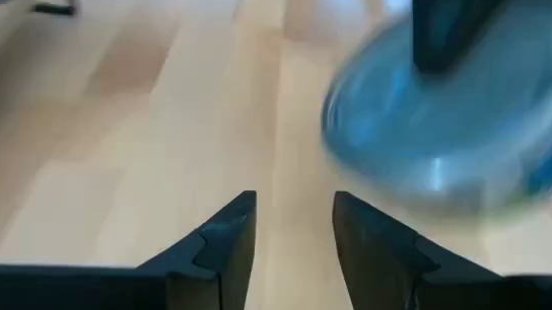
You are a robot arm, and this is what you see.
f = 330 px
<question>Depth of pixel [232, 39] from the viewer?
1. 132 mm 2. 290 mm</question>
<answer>2. 290 mm</answer>
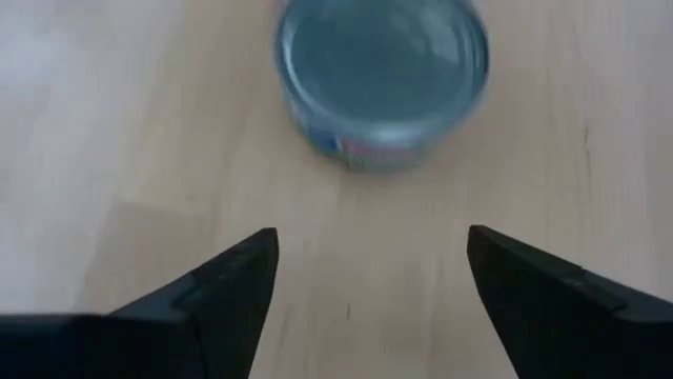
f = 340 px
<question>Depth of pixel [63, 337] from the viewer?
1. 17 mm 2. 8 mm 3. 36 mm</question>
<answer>3. 36 mm</answer>
